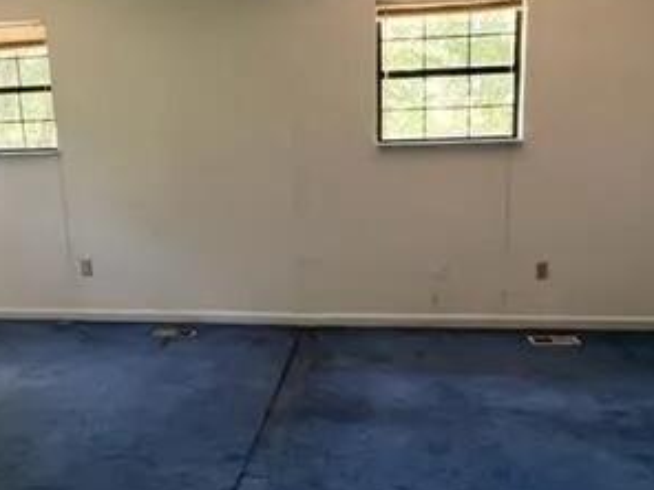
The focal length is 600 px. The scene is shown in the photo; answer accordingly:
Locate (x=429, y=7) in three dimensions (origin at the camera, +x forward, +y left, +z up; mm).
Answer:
(3892, -646, 1512)

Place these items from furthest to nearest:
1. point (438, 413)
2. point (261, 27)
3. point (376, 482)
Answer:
point (261, 27) > point (438, 413) > point (376, 482)

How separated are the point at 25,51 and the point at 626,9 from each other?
4.03m

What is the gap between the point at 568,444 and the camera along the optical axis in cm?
259

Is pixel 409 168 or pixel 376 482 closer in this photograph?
pixel 376 482

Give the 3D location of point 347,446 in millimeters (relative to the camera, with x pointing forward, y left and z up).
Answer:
(2582, -84, -874)

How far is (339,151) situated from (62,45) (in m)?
2.07

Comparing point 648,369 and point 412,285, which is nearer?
point 648,369

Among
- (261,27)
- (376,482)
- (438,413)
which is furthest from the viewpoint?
(261,27)

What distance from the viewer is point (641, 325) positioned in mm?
4059

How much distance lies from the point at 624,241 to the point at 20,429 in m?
3.69

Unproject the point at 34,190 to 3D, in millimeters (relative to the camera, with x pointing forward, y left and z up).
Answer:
(4340, 2159, 393)

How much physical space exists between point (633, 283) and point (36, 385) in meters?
3.74

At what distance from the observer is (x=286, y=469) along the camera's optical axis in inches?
94.6

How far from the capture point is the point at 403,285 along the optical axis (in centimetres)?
417

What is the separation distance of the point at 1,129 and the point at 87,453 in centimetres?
292

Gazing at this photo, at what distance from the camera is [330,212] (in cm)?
415

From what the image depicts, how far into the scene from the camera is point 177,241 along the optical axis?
14.1 feet

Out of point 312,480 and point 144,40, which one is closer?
point 312,480

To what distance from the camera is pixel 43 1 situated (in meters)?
4.12

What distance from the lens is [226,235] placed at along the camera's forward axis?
4246 millimetres

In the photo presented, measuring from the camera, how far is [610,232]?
13.1 ft

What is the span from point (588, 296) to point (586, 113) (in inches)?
47.1
